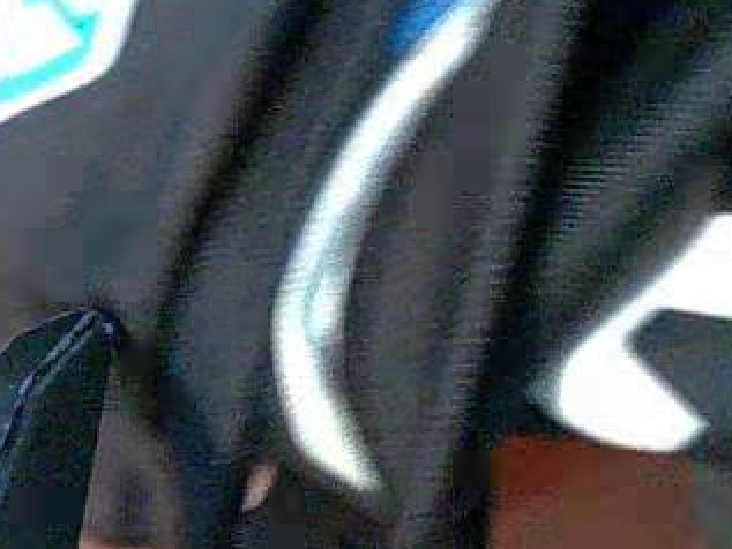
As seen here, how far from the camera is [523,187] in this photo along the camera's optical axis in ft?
0.216

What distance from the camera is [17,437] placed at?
0.256ft

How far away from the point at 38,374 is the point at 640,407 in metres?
0.052

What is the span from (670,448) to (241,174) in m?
0.046

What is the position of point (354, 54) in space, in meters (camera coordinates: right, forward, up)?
(-0.001, 0.083, 0.020)

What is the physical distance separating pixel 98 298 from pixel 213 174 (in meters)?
0.025

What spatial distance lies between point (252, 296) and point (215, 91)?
20 mm

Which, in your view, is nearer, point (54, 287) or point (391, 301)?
point (391, 301)

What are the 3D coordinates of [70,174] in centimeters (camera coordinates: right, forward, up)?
(-3.5, 11.1, 1.2)

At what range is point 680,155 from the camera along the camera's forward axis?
0.209 ft

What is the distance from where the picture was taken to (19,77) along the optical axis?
0.391 ft

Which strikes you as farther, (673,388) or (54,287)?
(54,287)

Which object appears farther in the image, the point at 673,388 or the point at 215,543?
the point at 215,543

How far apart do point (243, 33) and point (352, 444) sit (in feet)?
0.128

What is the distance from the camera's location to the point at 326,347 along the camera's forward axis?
87mm

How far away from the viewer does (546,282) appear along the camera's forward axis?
0.225 feet

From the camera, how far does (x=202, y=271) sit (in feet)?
0.316

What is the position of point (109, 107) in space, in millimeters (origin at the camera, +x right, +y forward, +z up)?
(-29, 106, 19)

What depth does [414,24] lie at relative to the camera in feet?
0.258

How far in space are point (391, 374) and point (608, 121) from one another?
2.8 cm

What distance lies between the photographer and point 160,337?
0.100 m
